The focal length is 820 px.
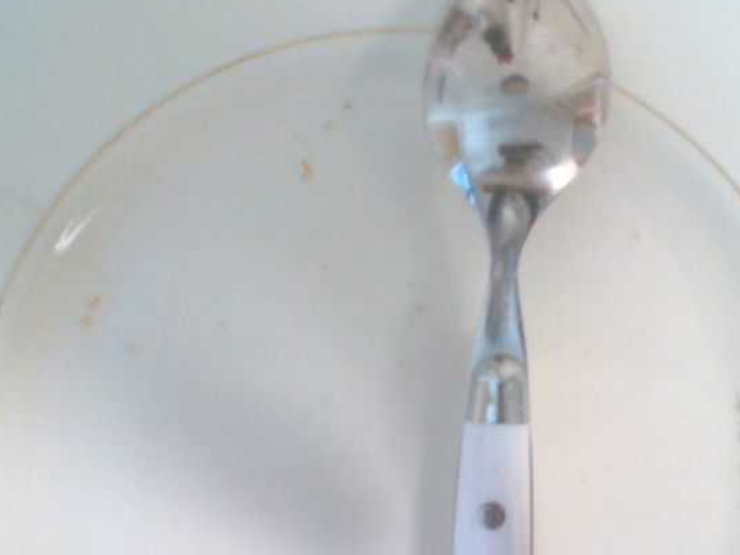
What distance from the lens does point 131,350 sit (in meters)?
0.18

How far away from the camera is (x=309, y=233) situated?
17.8cm

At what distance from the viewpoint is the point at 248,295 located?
0.580ft

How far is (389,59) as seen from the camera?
6.78 inches

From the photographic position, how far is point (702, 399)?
17.6 centimetres

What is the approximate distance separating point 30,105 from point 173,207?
1.34 inches

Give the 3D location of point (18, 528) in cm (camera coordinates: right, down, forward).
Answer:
(-7.1, 5.1, 16.9)

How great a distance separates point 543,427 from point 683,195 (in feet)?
0.19

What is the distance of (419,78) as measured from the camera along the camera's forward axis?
0.17m

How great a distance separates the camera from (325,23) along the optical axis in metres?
0.17

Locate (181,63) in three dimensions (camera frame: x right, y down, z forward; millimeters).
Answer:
(-38, -44, 170)

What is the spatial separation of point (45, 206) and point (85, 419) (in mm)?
45

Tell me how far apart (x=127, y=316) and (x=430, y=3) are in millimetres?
91

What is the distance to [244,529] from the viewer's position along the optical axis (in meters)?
0.17
